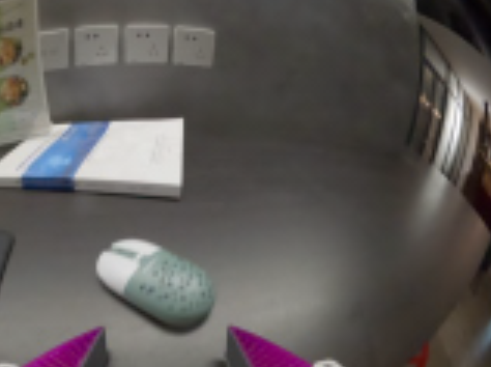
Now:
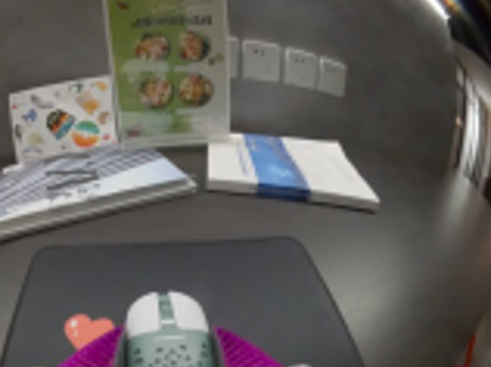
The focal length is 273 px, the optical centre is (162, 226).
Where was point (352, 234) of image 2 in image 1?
hidden
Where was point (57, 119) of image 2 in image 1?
out of view
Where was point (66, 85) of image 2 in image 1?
out of view
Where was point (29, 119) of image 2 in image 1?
out of view
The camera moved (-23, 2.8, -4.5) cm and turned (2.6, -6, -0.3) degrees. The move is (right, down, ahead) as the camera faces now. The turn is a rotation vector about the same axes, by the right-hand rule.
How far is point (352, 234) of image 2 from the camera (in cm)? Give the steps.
Same point in image 1: hidden, so can't triangulate
Depth ≈ 30.1 cm
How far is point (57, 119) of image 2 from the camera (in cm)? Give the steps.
Same point in image 1: out of view, so can't triangulate
Depth ≈ 46.9 cm
